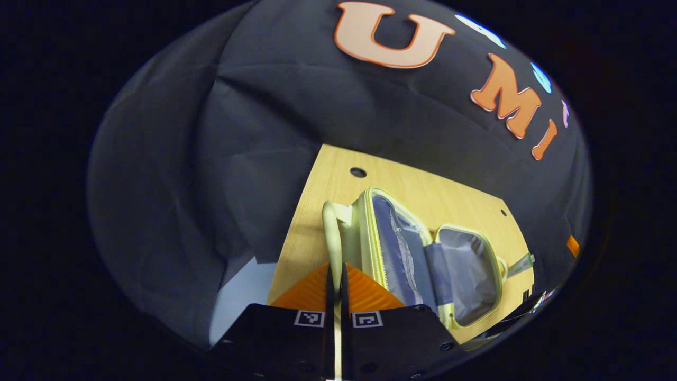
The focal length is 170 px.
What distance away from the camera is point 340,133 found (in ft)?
1.80

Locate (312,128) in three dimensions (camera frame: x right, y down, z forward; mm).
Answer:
(-88, -253, 536)

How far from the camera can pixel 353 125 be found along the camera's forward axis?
517mm

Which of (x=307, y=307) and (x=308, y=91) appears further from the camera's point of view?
(x=308, y=91)

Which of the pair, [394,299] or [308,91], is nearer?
[394,299]

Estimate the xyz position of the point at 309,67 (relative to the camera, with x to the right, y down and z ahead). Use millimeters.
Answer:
(-78, -397, 338)

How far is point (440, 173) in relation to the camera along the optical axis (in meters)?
0.64

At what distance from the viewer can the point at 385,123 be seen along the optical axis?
49.7 centimetres

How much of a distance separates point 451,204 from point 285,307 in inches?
25.16

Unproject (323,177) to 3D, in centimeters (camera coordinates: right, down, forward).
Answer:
(-3.9, -5.3, 46.5)

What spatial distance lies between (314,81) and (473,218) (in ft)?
2.53

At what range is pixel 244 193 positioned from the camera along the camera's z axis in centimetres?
61.0

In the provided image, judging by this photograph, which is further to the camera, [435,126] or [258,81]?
[435,126]

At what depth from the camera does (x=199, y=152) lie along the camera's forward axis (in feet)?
1.30

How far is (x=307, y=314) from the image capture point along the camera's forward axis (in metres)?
0.06

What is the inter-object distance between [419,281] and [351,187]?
1.046 ft

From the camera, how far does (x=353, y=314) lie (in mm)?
64

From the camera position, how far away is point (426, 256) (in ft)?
0.92

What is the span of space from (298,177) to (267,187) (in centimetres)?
13.3

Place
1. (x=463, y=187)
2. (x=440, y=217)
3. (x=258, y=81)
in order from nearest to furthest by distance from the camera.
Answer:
(x=258, y=81) → (x=440, y=217) → (x=463, y=187)

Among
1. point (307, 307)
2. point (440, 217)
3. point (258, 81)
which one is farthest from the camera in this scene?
point (440, 217)

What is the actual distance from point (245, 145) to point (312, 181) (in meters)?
0.30

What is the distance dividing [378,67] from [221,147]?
1.841ft
